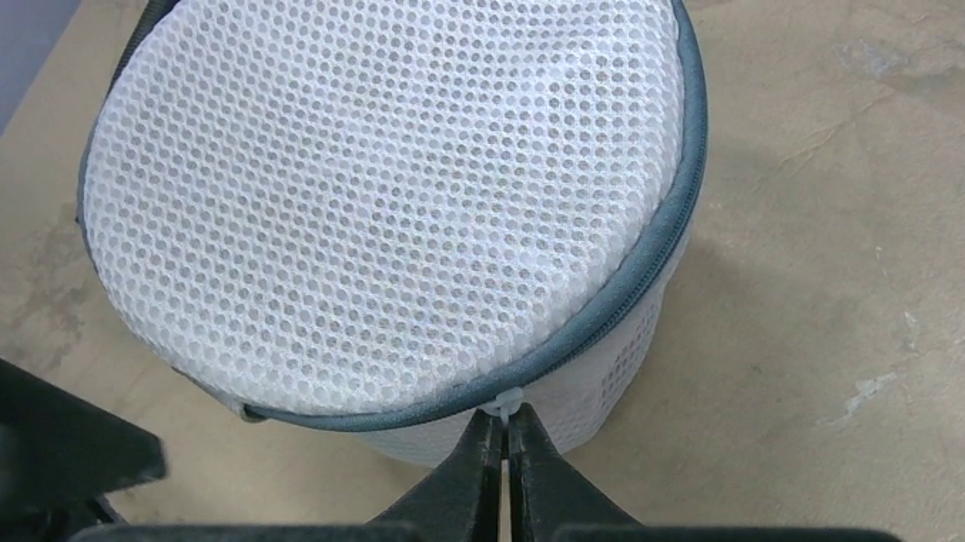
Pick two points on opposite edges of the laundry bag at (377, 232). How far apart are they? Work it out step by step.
Physical size: about 14.2 cm
Edges: (83, 232), (687, 232)
Apparent size = 687 - 83 = 604 px
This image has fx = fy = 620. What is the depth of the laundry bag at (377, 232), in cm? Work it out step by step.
Distance from the camera = focal length * physical size / apparent size = 620 * 14.2 / 604 = 14.6 cm
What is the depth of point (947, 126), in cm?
22.2
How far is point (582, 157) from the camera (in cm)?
14.2
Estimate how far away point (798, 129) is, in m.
0.24
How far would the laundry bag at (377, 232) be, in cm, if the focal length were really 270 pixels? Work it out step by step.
Distance from the camera = focal length * physical size / apparent size = 270 * 14.2 / 604 = 6.3 cm
